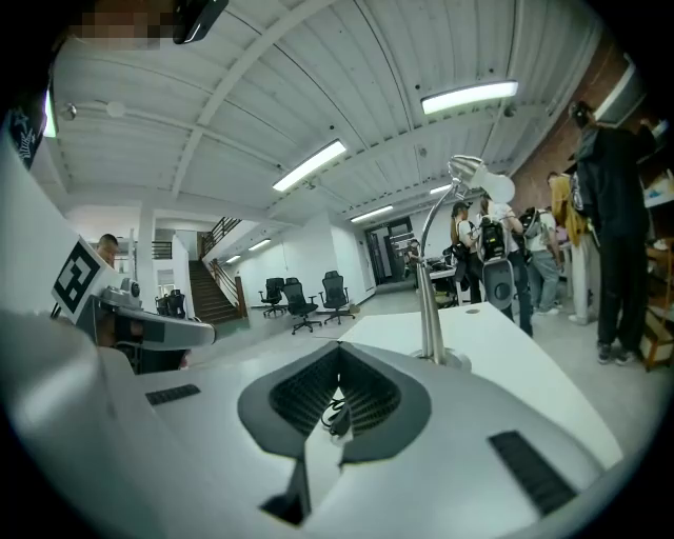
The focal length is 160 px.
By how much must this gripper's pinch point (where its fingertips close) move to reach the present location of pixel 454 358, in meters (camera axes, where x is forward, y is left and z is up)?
(0.153, -0.245, -0.137)

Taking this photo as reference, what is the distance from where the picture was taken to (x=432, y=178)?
10.635 ft

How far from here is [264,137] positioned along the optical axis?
1.592m

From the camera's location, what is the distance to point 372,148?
2127mm

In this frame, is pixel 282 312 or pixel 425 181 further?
pixel 282 312

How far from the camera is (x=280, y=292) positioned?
4.669 m

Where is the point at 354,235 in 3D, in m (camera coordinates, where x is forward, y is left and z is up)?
(5.147, -0.506, 1.031)

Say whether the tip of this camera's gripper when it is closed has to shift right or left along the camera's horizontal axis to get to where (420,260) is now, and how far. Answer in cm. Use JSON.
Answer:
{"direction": "right", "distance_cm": 15.4}

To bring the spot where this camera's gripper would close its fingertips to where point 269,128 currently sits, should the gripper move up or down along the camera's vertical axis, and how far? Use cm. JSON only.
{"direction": "up", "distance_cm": 172.9}

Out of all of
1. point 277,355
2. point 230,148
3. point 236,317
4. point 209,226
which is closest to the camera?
point 230,148

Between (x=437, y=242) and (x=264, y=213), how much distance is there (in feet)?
16.294

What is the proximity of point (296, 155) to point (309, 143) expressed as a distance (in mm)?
277

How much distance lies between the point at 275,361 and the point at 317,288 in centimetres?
249.2

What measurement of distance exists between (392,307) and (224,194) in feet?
14.125

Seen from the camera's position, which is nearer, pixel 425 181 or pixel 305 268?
pixel 425 181

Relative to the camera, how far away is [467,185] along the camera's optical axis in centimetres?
22.5

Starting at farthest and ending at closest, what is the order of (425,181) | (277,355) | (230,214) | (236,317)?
(236,317), (425,181), (230,214), (277,355)

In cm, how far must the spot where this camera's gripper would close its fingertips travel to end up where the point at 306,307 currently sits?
329.8

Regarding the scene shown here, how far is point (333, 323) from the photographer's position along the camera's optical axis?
327.6 centimetres

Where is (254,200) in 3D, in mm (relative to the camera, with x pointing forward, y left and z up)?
(2999, 1787, 1400)

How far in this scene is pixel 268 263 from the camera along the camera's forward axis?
17.340 ft

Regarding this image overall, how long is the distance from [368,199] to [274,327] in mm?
4006

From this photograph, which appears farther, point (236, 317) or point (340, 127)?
point (236, 317)

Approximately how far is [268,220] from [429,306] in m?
3.933

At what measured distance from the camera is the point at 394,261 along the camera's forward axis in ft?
17.922

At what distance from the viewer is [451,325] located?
46.1 centimetres

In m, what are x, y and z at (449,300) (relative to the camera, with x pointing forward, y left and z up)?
(2.496, -1.974, -0.608)
